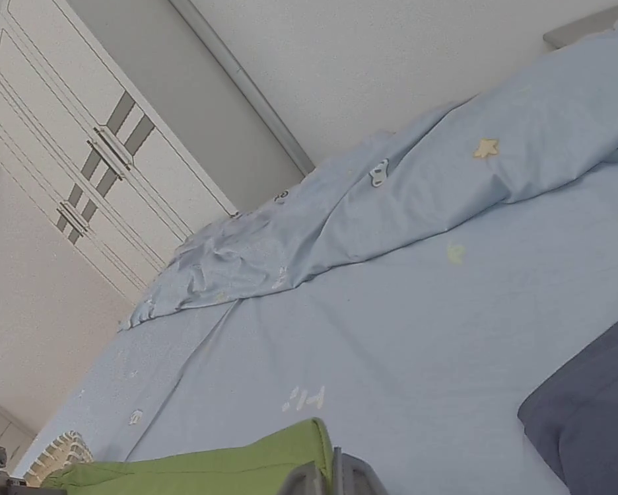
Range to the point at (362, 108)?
The point at (362, 108) sits about 1419 millimetres away.
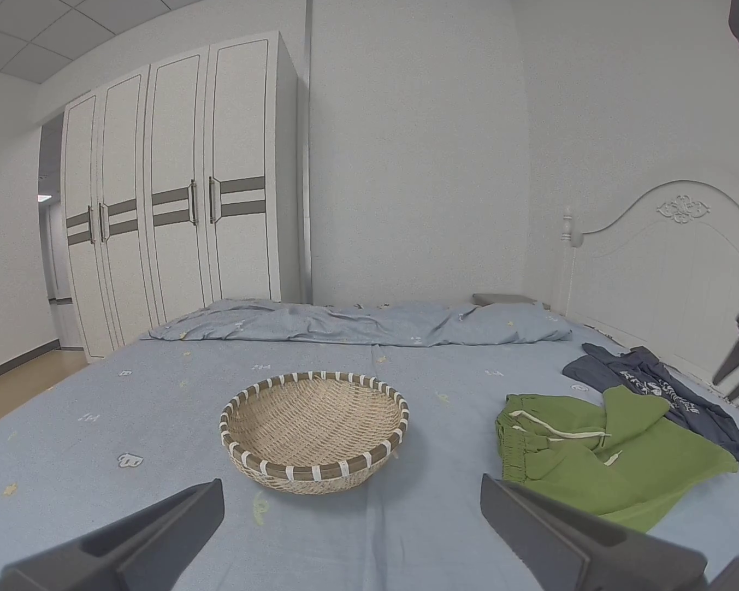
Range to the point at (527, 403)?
The point at (527, 403) sits about 492 millimetres away.
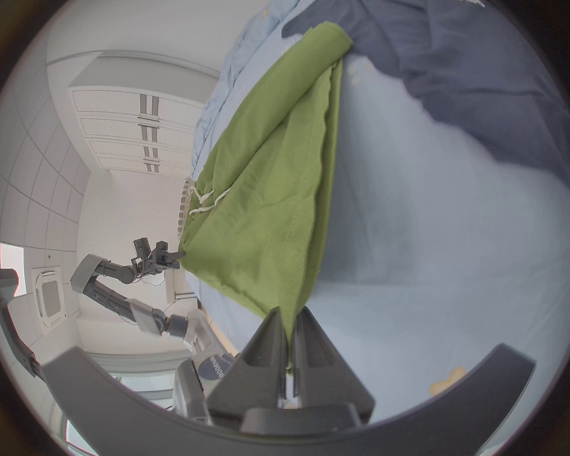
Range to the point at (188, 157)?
The point at (188, 157) sits about 1723 millimetres away.
